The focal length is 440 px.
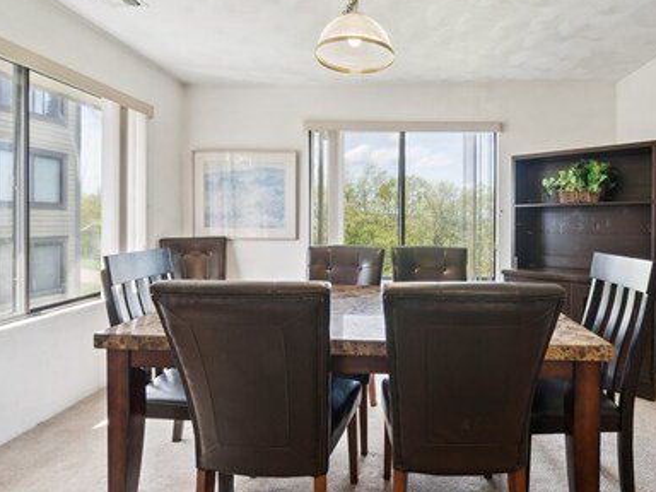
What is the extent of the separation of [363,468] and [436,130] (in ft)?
9.04

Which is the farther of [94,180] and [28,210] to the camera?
[94,180]

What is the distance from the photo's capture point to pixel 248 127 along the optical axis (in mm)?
4069

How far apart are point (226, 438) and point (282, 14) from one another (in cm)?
227

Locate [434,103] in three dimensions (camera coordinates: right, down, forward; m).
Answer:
(0.98, -1.30, 3.76)

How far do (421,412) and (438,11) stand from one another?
2.18 metres

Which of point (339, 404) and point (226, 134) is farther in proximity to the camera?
point (226, 134)

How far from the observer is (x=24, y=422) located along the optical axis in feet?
8.76

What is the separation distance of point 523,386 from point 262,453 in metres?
0.81

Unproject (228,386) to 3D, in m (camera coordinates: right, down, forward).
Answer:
(-0.27, 0.40, 1.37)

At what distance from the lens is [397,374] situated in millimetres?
1279

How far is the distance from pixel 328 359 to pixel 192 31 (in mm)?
2540

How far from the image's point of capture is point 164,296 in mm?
1290

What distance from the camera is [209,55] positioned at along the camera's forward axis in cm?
336

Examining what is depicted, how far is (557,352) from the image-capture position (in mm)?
1331

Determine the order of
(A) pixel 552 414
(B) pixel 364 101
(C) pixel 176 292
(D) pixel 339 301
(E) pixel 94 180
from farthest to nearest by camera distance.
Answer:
(B) pixel 364 101
(E) pixel 94 180
(D) pixel 339 301
(A) pixel 552 414
(C) pixel 176 292

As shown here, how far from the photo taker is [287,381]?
1327mm

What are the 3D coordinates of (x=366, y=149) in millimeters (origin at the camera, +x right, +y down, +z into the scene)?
(383, -904, 3976)

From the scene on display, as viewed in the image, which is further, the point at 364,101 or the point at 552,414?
the point at 364,101

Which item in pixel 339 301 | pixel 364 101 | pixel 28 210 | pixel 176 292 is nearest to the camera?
pixel 176 292

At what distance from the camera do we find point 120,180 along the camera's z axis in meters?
3.45

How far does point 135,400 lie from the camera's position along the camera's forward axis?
172cm

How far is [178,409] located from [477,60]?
2.96 metres
